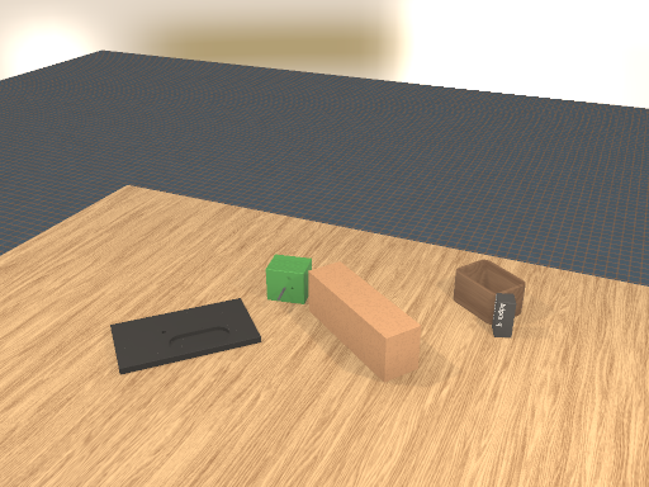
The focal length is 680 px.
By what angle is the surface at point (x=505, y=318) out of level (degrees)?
Around 90°

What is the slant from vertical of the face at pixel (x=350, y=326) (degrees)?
Around 0°

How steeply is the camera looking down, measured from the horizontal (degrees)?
Around 28°

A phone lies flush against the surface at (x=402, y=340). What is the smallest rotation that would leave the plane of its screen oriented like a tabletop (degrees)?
Around 89°

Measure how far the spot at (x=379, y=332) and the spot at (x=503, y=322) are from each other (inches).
Around 8.7 inches

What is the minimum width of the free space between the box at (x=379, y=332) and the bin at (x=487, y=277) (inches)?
Around 6.3 inches

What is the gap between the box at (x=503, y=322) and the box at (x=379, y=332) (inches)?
Around 5.7 inches

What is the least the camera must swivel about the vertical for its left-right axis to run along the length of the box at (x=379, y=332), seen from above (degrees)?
Around 59°

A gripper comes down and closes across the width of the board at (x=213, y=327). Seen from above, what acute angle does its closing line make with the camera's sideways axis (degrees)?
Around 69°

